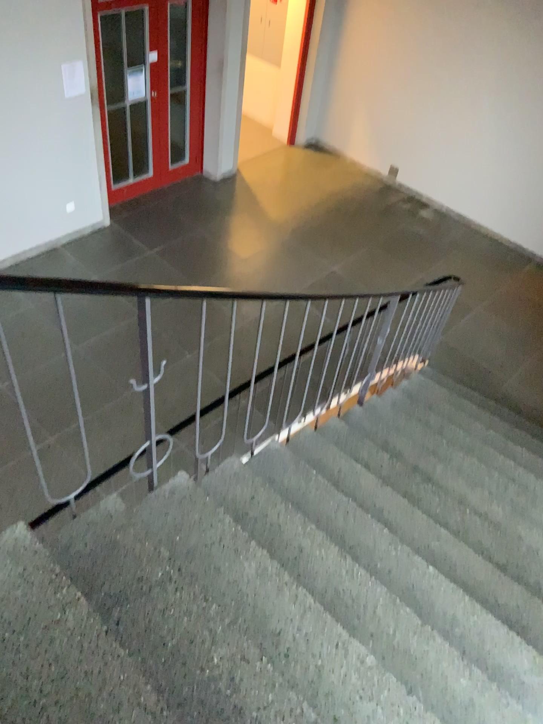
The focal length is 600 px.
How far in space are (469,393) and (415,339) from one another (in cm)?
106

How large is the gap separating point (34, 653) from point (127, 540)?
0.47 m

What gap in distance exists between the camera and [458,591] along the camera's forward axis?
244 cm

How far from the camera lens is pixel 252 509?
7.71ft

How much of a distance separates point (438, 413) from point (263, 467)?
194cm

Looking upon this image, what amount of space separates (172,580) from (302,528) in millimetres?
694

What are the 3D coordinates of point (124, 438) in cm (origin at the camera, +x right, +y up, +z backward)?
(-109, -63, -449)

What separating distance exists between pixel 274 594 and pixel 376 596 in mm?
438

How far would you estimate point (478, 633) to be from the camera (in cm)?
224

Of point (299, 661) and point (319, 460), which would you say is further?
point (319, 460)

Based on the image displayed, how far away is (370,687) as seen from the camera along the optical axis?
70.9 inches

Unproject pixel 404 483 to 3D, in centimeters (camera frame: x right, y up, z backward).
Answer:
(69, -66, -309)

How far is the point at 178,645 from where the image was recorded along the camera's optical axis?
1673 millimetres

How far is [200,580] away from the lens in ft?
6.24

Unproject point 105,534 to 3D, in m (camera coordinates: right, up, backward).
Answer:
(-0.52, -0.56, -1.88)

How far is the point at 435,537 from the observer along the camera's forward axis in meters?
2.74

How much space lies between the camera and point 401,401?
4086 millimetres

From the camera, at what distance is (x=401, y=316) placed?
3803 millimetres

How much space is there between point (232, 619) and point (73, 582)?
1.61 feet
